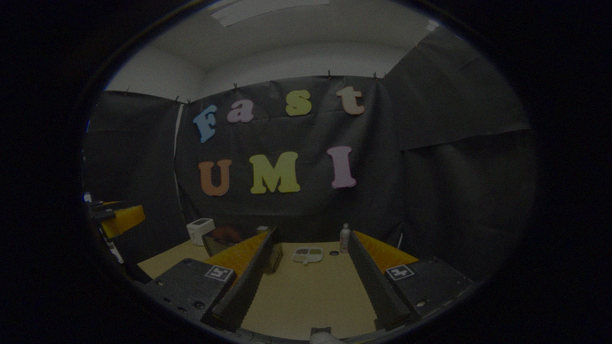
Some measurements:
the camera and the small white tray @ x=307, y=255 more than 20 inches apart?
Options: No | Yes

Yes

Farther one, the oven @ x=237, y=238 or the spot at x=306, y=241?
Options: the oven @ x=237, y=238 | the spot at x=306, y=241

the spot at x=306, y=241

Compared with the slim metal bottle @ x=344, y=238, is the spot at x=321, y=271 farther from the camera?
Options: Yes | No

No

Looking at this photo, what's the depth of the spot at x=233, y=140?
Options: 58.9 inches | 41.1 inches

41.1 inches

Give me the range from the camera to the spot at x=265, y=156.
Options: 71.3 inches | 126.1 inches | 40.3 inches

40.3 inches

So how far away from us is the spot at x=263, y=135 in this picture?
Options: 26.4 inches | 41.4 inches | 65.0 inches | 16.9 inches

41.4 inches

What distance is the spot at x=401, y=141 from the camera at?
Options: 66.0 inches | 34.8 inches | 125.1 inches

34.8 inches

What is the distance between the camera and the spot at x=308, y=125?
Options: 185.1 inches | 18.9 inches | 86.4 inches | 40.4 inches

40.4 inches

